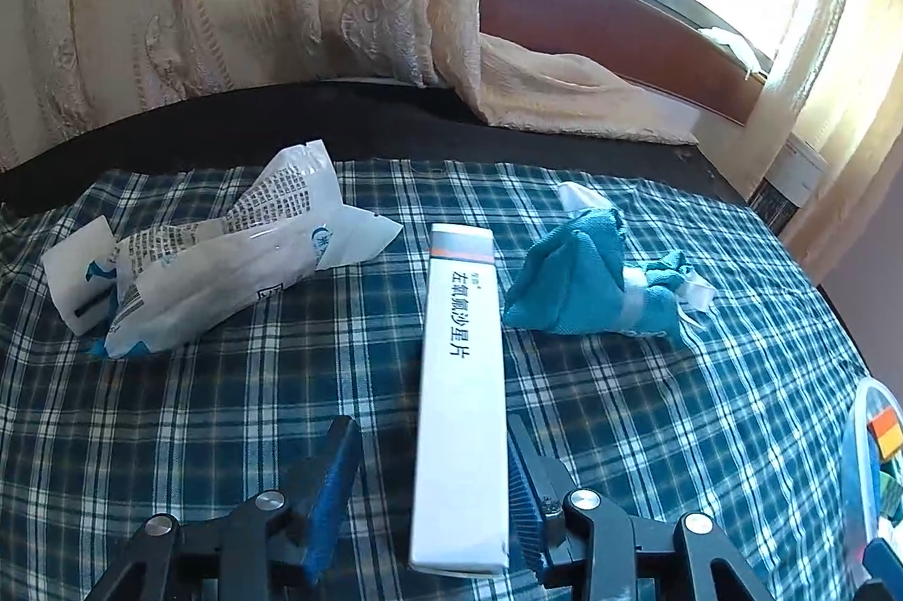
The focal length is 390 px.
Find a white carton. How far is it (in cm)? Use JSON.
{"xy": [461, 483], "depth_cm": 7.5}
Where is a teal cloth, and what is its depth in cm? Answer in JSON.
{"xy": [567, 288], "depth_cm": 15.7}
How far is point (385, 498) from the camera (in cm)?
12.9
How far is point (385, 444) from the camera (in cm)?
14.2
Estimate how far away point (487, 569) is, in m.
0.07
